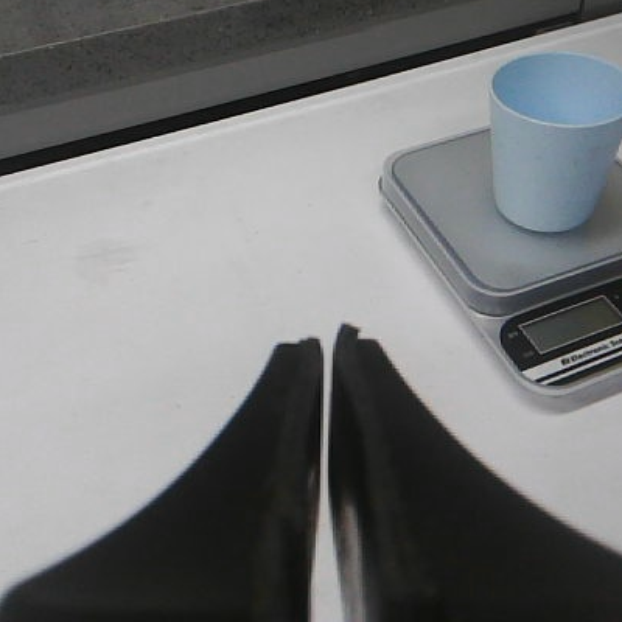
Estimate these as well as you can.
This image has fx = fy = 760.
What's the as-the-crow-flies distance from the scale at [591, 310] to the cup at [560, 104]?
12.0 cm
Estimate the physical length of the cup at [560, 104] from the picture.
10.1 cm
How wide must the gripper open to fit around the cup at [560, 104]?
6.6 cm
